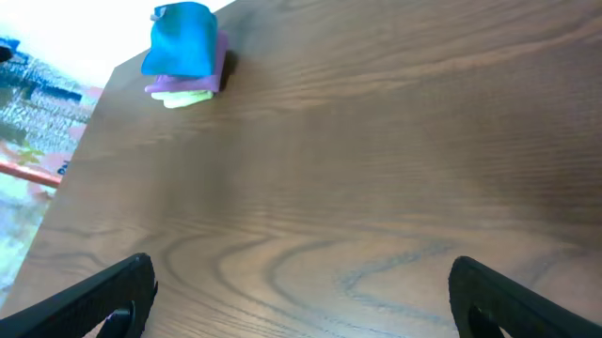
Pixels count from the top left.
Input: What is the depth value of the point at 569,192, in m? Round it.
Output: 0.23 metres from the camera.
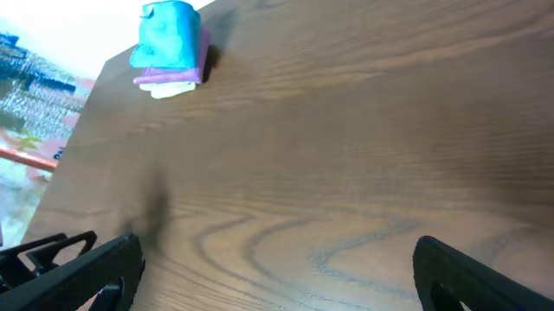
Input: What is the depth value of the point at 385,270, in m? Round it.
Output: 0.26 metres from the camera.
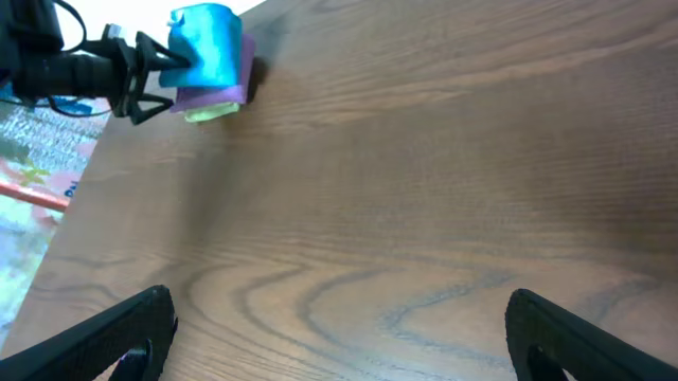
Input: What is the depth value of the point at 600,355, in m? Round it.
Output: 0.06 metres from the camera.
